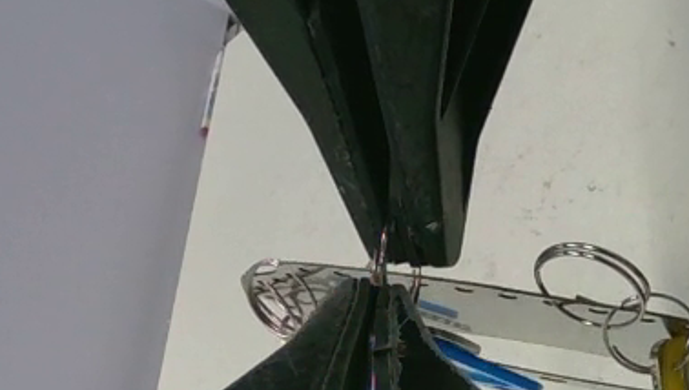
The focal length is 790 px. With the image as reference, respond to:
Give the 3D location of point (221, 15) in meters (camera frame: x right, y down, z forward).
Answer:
(-0.160, -0.237, 1.064)

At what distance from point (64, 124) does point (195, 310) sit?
0.26 meters

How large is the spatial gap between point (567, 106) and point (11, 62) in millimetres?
628

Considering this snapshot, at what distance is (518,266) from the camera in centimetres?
45.3

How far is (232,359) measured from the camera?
685mm

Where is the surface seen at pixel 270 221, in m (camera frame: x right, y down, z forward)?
(-0.065, 0.024, 0.725)

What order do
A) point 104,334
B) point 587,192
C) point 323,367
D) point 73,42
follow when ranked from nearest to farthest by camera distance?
point 323,367 < point 587,192 < point 104,334 < point 73,42

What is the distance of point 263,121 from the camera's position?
0.82 meters

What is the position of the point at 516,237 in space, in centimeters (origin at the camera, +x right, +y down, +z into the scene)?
(10.3, 2.5, 46.3)

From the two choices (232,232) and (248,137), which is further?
(248,137)

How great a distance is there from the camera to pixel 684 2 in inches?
16.58

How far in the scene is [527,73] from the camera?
0.51m

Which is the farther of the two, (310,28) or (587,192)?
(587,192)

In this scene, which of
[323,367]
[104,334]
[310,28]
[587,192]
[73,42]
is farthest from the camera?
[73,42]

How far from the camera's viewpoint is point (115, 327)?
2.740 ft

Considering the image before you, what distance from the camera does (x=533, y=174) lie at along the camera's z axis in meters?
0.47

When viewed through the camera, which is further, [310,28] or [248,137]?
[248,137]

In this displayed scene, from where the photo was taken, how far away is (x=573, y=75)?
18.59 inches

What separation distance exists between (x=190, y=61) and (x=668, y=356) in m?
0.92

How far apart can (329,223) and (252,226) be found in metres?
0.14

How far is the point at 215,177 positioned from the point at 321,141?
0.73 metres

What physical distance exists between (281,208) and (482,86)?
55.8 cm

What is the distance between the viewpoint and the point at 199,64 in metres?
1.02
